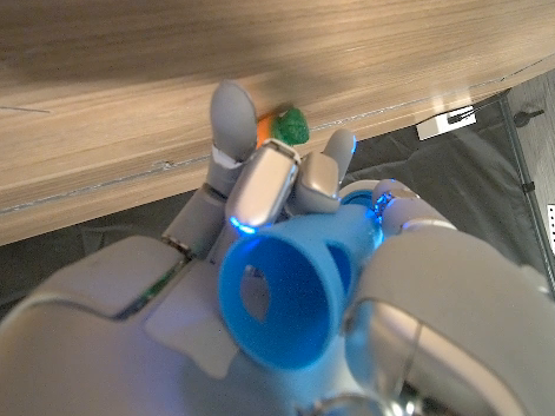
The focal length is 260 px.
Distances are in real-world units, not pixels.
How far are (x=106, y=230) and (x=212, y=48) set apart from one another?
49.9 centimetres

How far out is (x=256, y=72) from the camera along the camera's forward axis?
15.5 centimetres

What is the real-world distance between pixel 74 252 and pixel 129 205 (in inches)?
5.02

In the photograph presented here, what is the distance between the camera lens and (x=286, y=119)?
0.23 meters

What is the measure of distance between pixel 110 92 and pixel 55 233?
0.48 metres

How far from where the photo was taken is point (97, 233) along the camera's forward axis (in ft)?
1.62

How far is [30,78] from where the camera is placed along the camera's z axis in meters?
0.10

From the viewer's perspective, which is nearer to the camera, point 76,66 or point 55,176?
point 76,66

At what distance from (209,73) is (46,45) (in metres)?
0.07

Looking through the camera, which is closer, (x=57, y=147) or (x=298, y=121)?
(x=57, y=147)

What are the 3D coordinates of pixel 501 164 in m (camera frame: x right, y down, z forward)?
(0.797, -0.143, 0.949)

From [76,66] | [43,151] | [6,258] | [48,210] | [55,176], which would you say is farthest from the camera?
[6,258]

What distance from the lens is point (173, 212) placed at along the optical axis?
1.785 feet

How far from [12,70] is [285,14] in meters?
0.10

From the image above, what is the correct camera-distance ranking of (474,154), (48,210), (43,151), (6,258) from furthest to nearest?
(474,154), (6,258), (48,210), (43,151)

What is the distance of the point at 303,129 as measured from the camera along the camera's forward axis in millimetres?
238

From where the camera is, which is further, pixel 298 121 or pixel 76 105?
pixel 298 121

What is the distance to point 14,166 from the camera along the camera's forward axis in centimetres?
17.3

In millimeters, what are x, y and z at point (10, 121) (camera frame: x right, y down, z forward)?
(-128, -38, 123)

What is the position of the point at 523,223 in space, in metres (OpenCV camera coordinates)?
(0.916, 0.054, 0.987)

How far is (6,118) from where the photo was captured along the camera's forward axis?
120 millimetres

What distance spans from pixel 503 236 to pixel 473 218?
0.17 metres

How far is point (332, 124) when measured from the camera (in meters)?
0.37
